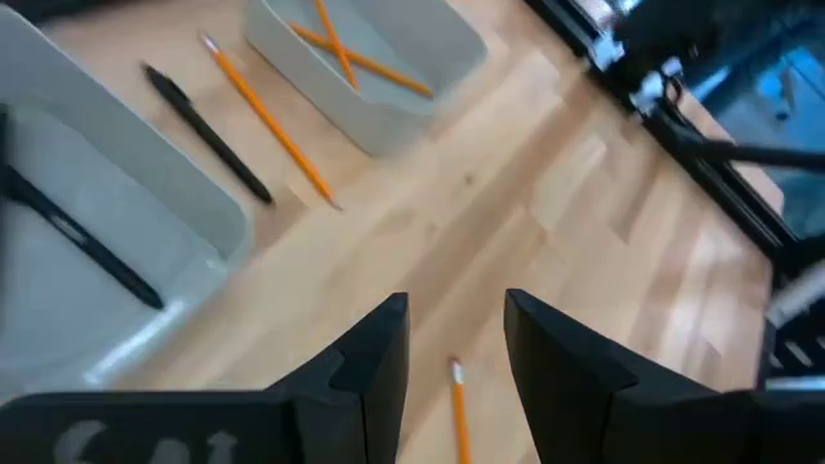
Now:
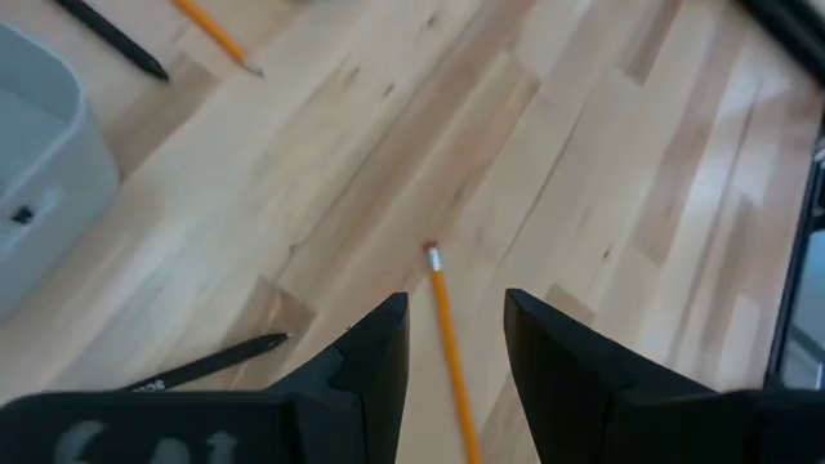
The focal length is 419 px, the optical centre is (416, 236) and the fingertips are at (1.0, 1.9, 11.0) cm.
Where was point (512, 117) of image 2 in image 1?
[525, 259]
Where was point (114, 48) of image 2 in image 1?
[239, 179]
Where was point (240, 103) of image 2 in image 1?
[322, 229]
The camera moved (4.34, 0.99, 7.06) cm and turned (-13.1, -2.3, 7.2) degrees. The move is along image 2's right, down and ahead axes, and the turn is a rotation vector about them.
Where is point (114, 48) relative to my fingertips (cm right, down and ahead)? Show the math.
Match in image 1: (239, 179)
Lens distortion: small
Corrected for the turn = (239, 179) rotated by (13.1, 2.3, -7.2) degrees = (238, 102)
Disparity in x = 238 - 114 = 124 px
Pixels from centre = 238 - 416 = -178 px
Depth = (focal length * move right - pixels from centre * move ahead) / disparity = (419 * 4.34 - (-178) * 7.06) / 124 = (1818.46 - (-1256.68)) / 124 = 3075.14 / 124 = 24.8 cm
Right of the camera ≈ -18.2 cm
Down from the camera ≈ -11.3 cm
Offset = (right, down, depth) - fingertips = (-18.2, -11.3, 24.8) - (1.0, 1.9, 11.0) = (-19.2, -13.2, 13.8) cm
Between the fingers? no
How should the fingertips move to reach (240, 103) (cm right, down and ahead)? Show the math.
Match in image 1: (322, 229)
Lens distortion: small
Corrected for the turn = (322, 229) rotated by (13.1, 2.3, -7.2) degrees = (331, 143)
Disparity in x = 331 - 240 = 91 px
Pixels from centre = 331 - 416 = -85 px
Depth = (focal length * move right - pixels from centre * move ahead) / disparity = (419 * 4.34 - (-85) * 7.06) / 91 = (1818.46 - (-600.1)) / 91 = 2418.56 / 91 = 26.6 cm
Right of the camera = (x - centre x) * depth / focal length = (240 - 416) * 26.6 / 419 = -11.2 cm
Down from the camera = (y - centre y) * depth / focal length = (103 - 236) * 26.6 / 419 = -8.4 cm
Offset = (right, down, depth) - fingertips = (-11.2, -8.4, 26.6) - (1.0, 1.9, 11.0) = (-12.2, -10.3, 15.6) cm
Between the fingers? no
